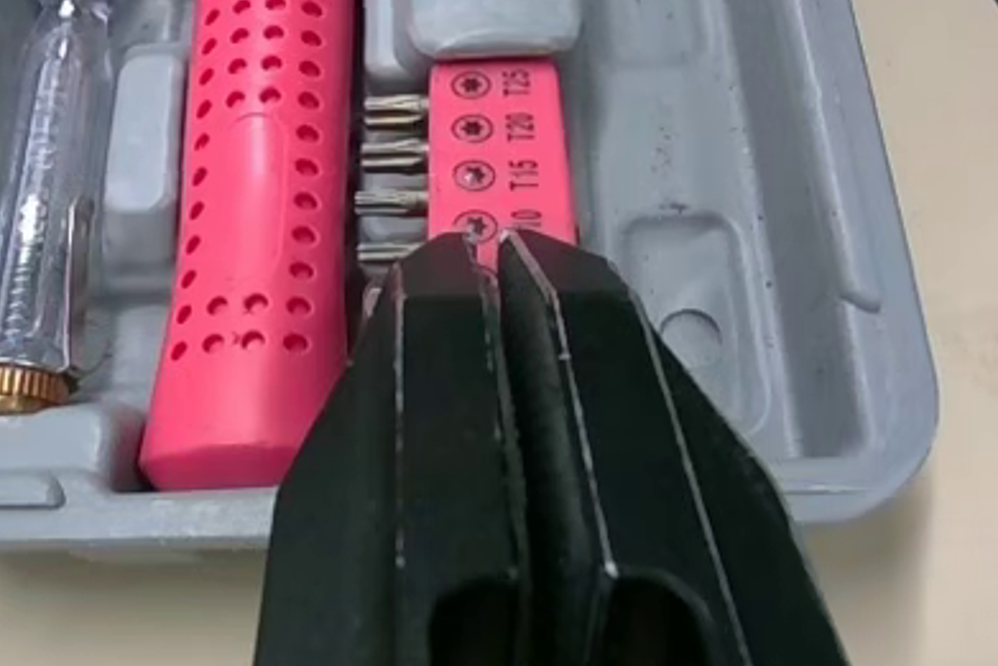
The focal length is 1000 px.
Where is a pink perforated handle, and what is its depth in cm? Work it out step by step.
Location: (261, 141)
Edges: (184, 139), (349, 159)
Size in pixels = √((349 - 184)² + (159 - 139)²) = 166 px
Physical size ≈ 2.1 cm
Depth = focal length · physical size / size in pixels = 1000 · 2.1 / 166 = 12.7 cm
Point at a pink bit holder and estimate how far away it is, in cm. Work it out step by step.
Location: (501, 151)
Edges: (430, 163), (567, 163)
Size in pixels = 567 - 430 = 137 px
Physical size ≈ 1.7 cm
Depth = focal length · physical size / size in pixels = 1000 · 1.7 / 137 = 12.4 cm
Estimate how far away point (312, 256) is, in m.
0.12
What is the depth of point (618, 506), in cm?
6.0
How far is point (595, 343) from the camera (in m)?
0.07
